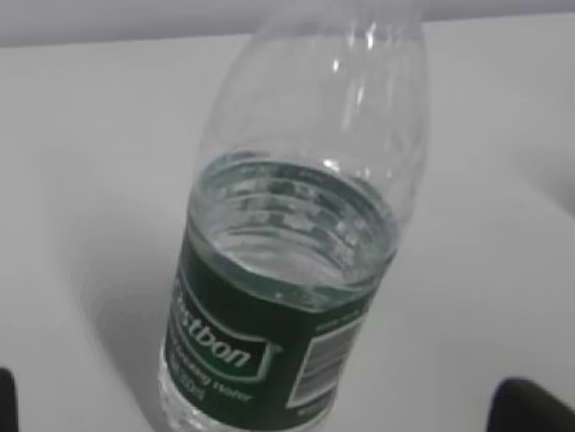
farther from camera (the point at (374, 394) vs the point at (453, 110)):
The point at (453, 110).
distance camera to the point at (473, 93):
508 millimetres.
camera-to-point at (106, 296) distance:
267 millimetres.
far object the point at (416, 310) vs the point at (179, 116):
The point at (179, 116).
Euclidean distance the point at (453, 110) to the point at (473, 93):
41 millimetres.
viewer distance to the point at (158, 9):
476 millimetres.
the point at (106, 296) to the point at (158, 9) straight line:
273 millimetres.
